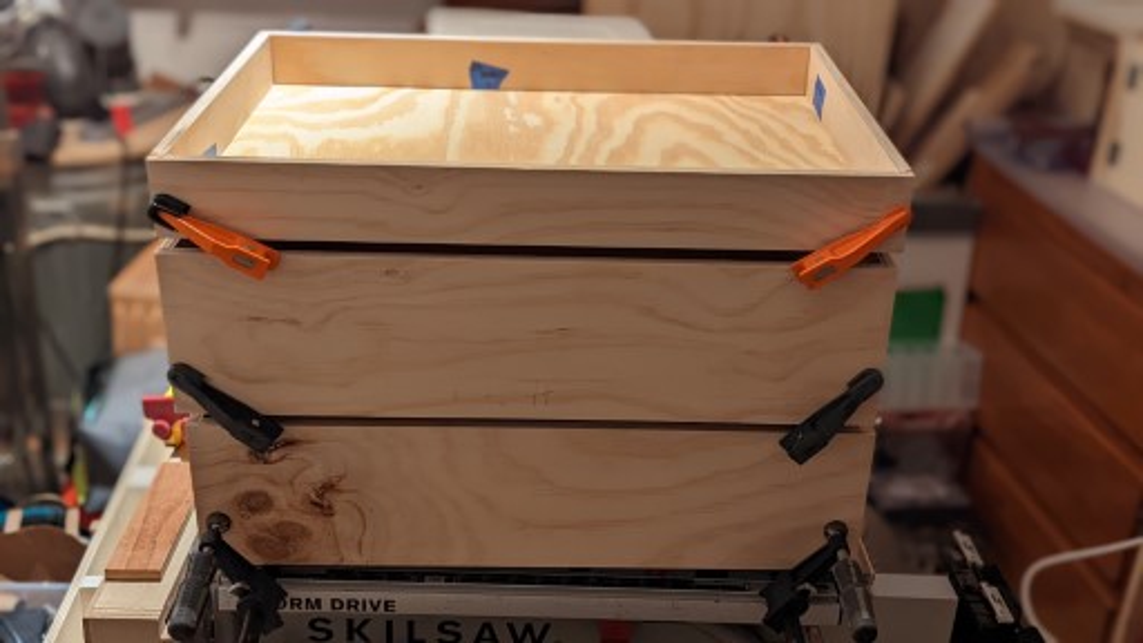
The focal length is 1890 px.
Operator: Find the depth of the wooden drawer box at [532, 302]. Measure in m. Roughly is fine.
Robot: 1.4 metres.
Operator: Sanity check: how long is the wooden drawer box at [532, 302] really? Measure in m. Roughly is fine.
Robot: 0.5 metres.
